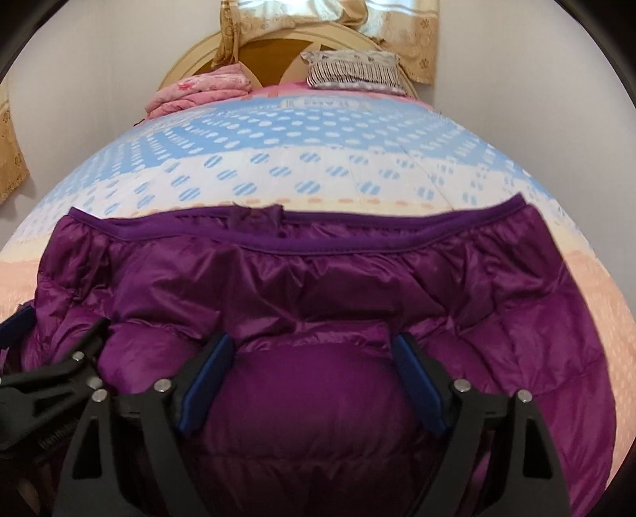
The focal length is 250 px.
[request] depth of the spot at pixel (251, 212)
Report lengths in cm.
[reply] 13.5 cm
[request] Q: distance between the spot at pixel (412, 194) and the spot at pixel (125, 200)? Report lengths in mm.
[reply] 391 mm
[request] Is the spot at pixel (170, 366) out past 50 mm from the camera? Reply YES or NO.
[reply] YES
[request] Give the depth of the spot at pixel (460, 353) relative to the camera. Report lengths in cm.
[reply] 9.4 cm
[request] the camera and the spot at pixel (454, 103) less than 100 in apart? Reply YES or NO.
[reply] YES
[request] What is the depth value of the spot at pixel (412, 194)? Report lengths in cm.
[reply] 25.8 cm
